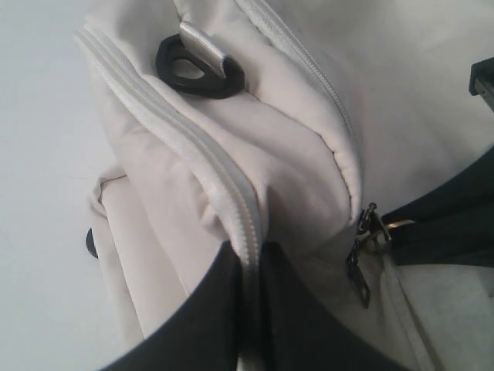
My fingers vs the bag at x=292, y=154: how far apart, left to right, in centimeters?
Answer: 1.5 cm to the right, more or less.
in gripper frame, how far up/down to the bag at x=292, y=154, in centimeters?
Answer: It's 2.9 cm up in the gripper's frame.
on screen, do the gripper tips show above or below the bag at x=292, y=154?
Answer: In the shot, the gripper tips are below the bag at x=292, y=154.
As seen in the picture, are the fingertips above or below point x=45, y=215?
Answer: The fingertips appear below point x=45, y=215 in the picture.
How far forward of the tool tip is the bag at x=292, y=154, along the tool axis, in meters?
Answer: 0.026 m forward.
